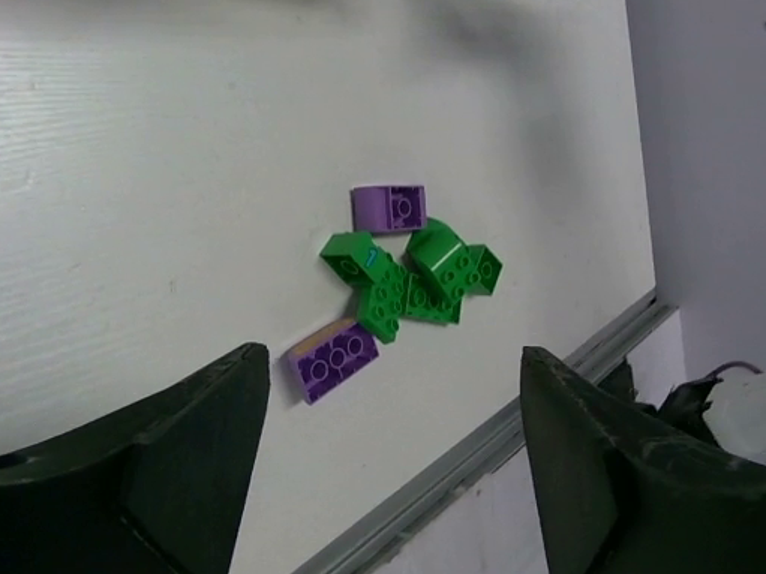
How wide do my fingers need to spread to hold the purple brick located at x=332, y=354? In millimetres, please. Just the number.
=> 37
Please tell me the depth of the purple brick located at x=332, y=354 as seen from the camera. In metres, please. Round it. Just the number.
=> 0.38
